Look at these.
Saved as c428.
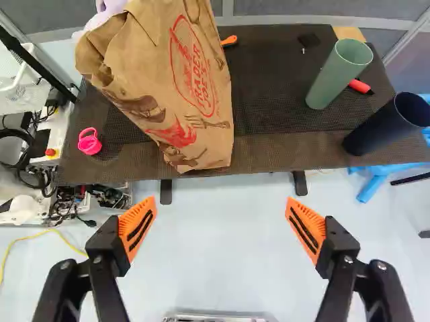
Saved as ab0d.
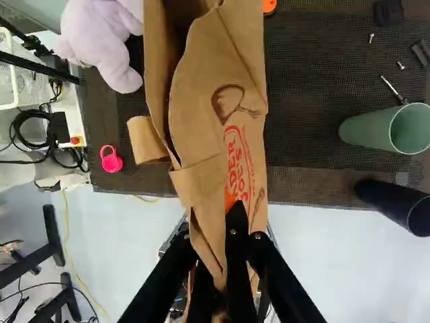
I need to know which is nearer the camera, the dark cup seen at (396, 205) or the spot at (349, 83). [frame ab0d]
The dark cup seen at (396, 205)
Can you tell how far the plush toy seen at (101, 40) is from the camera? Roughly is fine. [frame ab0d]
About 336 millimeters
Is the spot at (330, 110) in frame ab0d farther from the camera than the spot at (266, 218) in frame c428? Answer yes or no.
No
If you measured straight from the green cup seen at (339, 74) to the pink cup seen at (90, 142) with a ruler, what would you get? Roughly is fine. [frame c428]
About 675 millimeters
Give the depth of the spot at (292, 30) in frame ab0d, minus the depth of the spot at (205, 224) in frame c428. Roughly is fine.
-613 millimeters
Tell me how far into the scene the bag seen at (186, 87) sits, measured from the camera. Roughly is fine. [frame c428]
About 293 millimeters
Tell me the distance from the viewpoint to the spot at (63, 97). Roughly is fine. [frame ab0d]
About 605 millimeters
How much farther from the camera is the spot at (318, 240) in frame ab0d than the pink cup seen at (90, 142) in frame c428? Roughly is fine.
767 millimeters
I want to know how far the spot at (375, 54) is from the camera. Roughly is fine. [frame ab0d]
About 391 millimeters
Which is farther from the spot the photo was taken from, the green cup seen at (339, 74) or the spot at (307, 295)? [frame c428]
The spot at (307, 295)
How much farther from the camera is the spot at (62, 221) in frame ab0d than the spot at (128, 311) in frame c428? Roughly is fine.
483 millimeters
